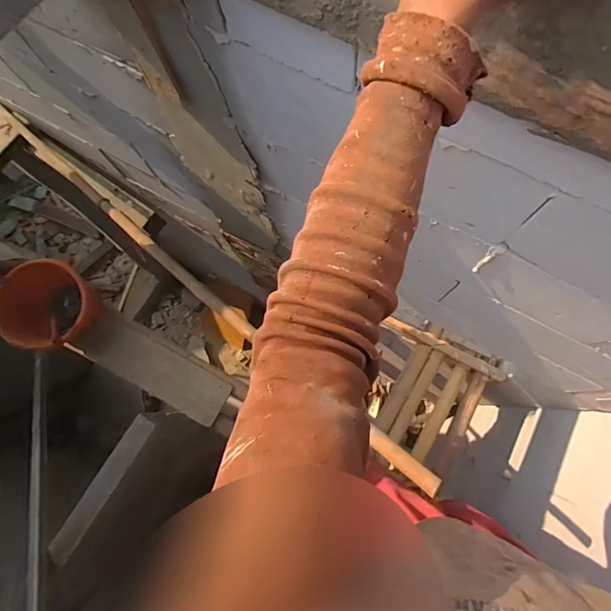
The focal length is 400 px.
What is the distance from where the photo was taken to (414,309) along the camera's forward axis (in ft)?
4.247

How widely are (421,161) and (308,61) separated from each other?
0.357 meters

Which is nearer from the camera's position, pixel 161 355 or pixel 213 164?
pixel 213 164

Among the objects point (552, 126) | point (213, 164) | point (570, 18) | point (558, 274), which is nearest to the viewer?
point (570, 18)

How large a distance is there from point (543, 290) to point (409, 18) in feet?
2.106

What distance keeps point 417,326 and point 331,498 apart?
1198 mm

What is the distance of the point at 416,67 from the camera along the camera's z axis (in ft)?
0.706

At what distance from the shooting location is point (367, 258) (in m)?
0.247

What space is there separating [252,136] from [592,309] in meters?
0.695

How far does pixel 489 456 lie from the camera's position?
1933 mm

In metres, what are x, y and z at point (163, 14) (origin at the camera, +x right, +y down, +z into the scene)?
(-0.198, -0.411, 0.566)

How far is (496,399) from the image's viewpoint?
190.5cm

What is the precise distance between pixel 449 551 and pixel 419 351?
3.564 ft

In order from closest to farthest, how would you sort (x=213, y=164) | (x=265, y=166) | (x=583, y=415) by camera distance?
1. (x=265, y=166)
2. (x=213, y=164)
3. (x=583, y=415)

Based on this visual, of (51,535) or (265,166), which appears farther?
(51,535)

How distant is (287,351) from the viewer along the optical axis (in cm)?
24.5

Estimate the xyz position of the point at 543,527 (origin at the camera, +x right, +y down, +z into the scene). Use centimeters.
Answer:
(70.4, 64.9, 116.9)

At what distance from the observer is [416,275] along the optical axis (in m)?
1.271

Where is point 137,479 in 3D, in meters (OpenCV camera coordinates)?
(-0.529, 0.555, 1.393)

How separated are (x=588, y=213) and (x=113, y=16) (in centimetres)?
73.7

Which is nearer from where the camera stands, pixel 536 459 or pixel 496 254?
pixel 496 254

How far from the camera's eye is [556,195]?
47.8cm

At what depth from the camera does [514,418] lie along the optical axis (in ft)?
6.115
